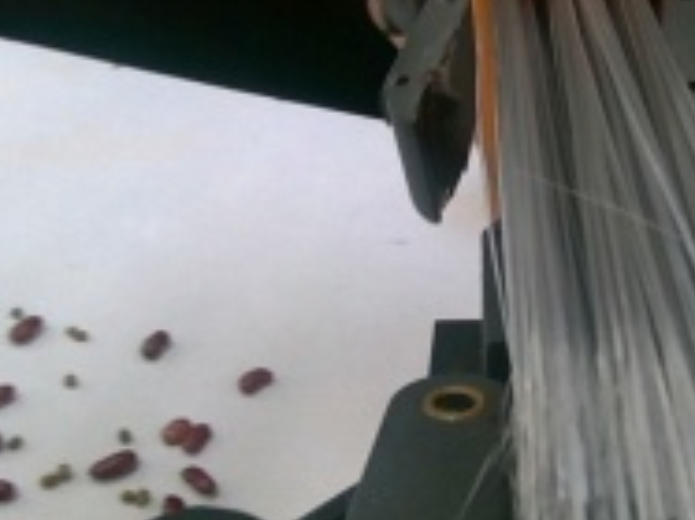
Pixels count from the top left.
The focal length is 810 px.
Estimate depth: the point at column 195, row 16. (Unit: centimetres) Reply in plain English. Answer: Approximately 102.8cm.
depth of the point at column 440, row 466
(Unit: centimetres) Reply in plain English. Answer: Estimated at 6.9cm.
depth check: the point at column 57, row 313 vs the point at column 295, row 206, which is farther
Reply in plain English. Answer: The point at column 295, row 206 sits farther back.
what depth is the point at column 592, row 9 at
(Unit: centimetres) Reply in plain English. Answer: Roughly 8.9cm.
